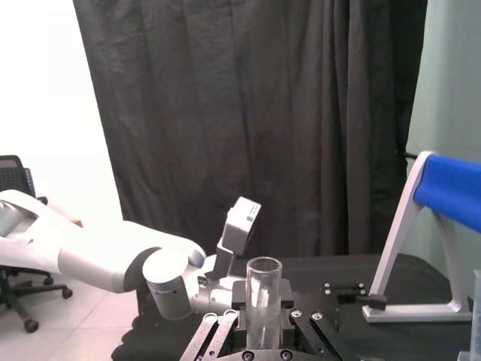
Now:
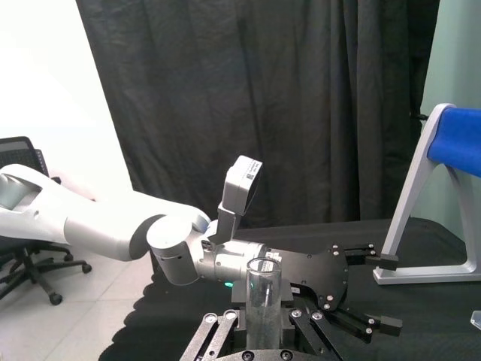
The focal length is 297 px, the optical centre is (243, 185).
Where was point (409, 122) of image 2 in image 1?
[395, 160]
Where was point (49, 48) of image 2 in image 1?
[48, 70]
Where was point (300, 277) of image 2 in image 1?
hidden
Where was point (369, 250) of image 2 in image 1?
[359, 290]
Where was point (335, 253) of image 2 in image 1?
[327, 291]
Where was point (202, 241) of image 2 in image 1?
[198, 277]
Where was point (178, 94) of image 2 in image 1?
[174, 122]
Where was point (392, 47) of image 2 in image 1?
[380, 91]
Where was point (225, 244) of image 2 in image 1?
[220, 280]
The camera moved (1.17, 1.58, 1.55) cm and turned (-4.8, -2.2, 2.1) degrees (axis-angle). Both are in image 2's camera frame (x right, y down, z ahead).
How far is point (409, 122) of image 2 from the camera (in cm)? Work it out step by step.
Same point in image 1: (395, 160)
Lens distortion: small
With the camera's turn undone = (395, 160) rotated by (4.8, 2.2, -2.1) degrees = (410, 128)
Disparity in y = 128 − 122 = 6 px, too small to triangulate
Depth by eye ≈ 76.7 cm
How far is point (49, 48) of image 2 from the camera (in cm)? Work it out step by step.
Same point in image 1: (48, 70)
Lens distortion: small
With the camera's turn undone = (48, 70) rotated by (4.8, 2.2, -2.1) degrees = (53, 51)
Disparity in x = 53 − 49 = 4 px, too small to triangulate
Depth by eye ≈ 191.4 cm
